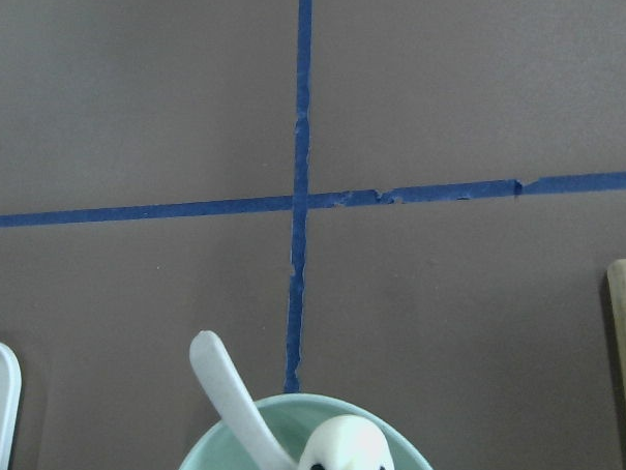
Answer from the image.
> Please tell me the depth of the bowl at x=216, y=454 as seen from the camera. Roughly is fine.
Somewhere near 9 inches.
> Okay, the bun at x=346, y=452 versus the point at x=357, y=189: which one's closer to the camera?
The closer one is the bun at x=346, y=452.
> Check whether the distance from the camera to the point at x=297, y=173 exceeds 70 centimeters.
no
